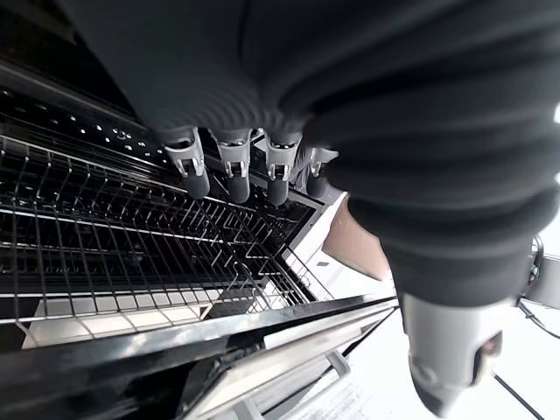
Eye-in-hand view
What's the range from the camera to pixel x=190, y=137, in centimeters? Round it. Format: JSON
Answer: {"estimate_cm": 11}
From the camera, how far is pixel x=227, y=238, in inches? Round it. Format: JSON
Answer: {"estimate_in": 24}
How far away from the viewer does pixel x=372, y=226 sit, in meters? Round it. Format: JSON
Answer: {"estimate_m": 0.07}
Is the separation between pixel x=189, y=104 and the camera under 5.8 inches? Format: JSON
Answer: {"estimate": true}
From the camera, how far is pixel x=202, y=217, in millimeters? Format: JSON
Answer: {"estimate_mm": 529}
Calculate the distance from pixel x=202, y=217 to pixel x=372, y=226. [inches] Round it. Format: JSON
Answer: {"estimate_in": 19}
